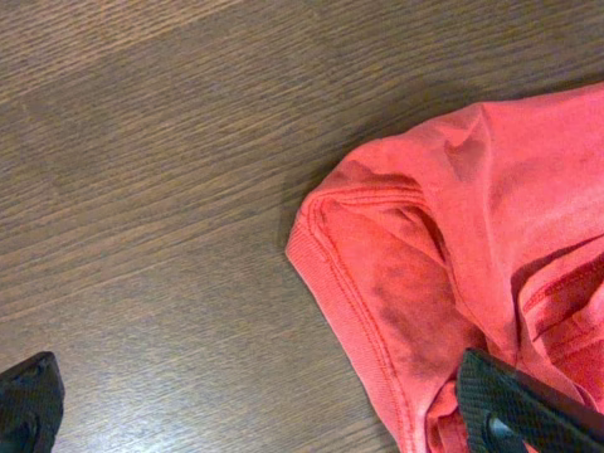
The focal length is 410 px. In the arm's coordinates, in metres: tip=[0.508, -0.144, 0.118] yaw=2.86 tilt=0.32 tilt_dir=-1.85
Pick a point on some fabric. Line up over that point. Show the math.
Fabric: at (478, 237)
Where the gripper would land: (261, 259)
Gap right in the image ≈ 0.101 m
Gap up in the image ≈ 0.017 m
Image right, in the arm's axes = (cos(yaw), sin(yaw)) = (cos(2.86), sin(2.86)) = (-0.961, 0.278)
Image up, in the arm's axes = (-sin(yaw), cos(yaw)) = (-0.278, -0.961)
Move = gap right × image right + gap up × image up = 0.101 × (-0.961, 0.278) + 0.017 × (-0.278, -0.961) = (-0.102, 0.012) m
New position = tip + move = (0.508, -0.144) + (-0.102, 0.012) = (0.406, -0.132) m
Length of the move = √((-0.102)² + 0.012²) = 0.103 m
Already lined up (within 0.02 m)? 0.103 ≥ 0.02, so no
